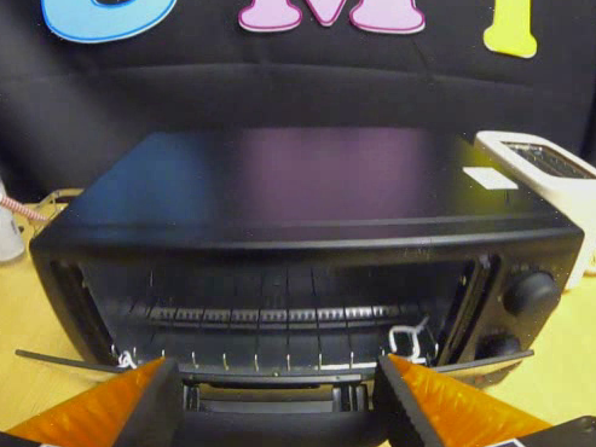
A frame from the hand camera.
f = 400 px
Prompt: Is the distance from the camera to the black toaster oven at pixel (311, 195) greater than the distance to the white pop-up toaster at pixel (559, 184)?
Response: No.

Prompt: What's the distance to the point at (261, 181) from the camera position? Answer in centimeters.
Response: Maybe 25.9 centimeters.

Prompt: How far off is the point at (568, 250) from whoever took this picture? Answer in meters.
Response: Its depth is about 0.204 meters.

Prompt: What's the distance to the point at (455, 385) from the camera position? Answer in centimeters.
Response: Looks like 11.6 centimeters.

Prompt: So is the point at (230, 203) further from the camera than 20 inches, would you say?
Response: No.

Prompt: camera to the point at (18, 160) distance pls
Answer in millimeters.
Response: Close to 641 millimeters.

